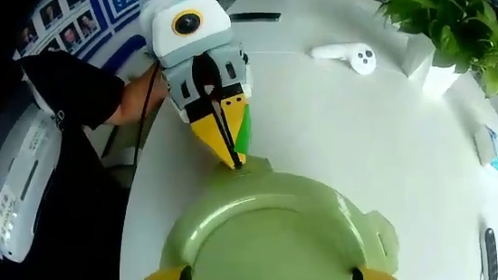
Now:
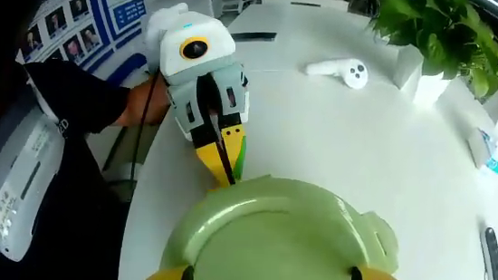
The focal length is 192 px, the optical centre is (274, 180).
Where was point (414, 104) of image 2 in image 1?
[422, 94]
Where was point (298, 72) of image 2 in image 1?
[303, 55]
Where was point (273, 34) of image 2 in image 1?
[277, 15]
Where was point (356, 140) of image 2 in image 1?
[362, 129]
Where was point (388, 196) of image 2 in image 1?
[392, 189]
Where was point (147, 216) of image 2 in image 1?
[147, 206]
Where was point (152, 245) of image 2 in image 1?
[153, 235]
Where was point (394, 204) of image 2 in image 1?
[397, 198]
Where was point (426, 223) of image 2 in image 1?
[429, 219]
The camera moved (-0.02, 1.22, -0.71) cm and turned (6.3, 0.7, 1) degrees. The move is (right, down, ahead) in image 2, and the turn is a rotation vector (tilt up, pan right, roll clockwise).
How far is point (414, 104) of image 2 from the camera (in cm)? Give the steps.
In image 1: (422, 94)
Lens distortion: too large to triangulate
Depth by eye ≈ 33.4 cm
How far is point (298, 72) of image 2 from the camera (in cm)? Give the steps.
In image 1: (303, 55)
Lens distortion: too large to triangulate
Depth by eye ≈ 36.4 cm
